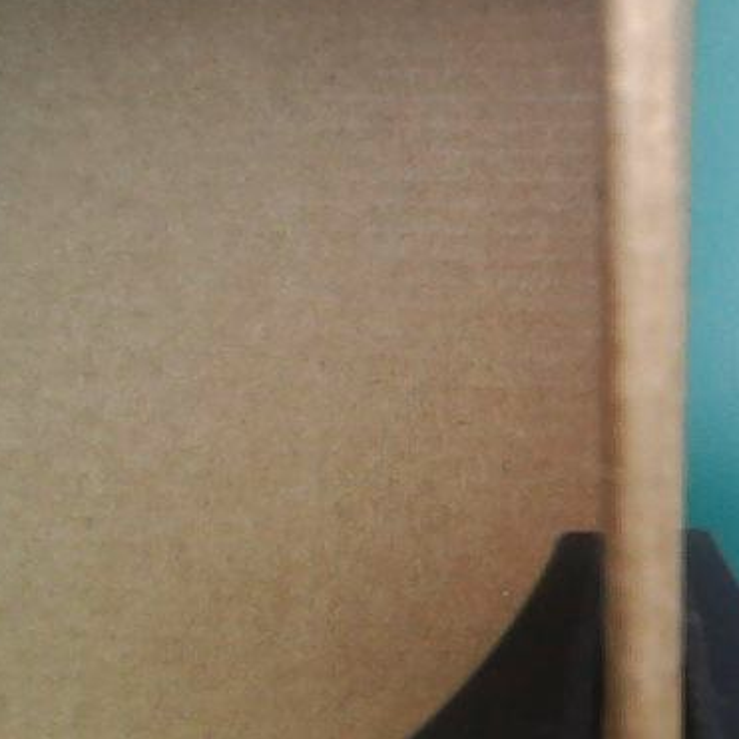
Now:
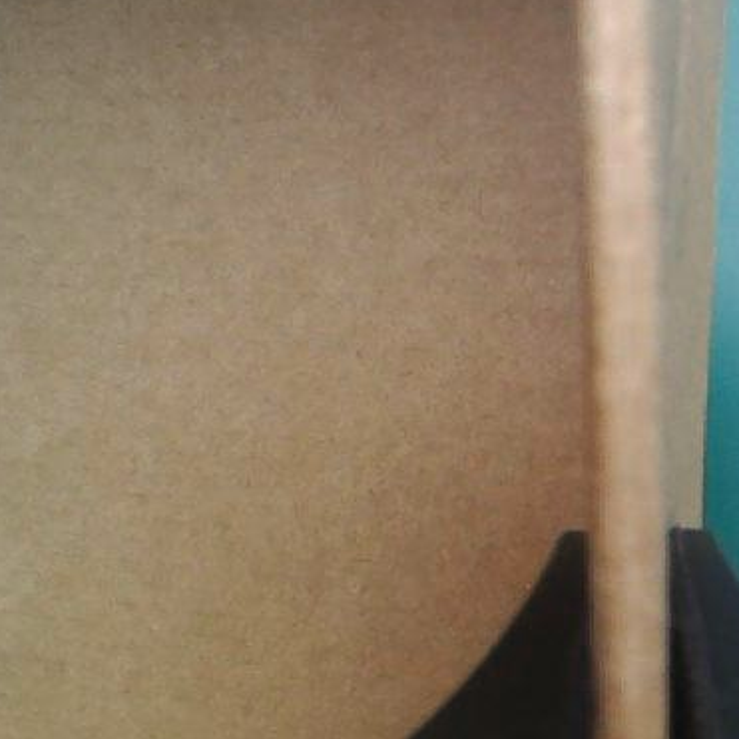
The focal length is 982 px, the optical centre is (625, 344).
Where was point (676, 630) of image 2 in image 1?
on the gripper
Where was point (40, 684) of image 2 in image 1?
out of view
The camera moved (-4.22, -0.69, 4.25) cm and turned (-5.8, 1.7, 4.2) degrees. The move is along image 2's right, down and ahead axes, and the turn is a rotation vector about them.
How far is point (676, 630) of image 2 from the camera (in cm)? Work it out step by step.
In image 1: it moves with the camera, so can't triangulate
Depth by eye ≈ 9.5 cm
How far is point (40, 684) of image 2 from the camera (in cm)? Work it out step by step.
In image 1: out of view, so can't triangulate
Depth by eye ≈ 18.9 cm
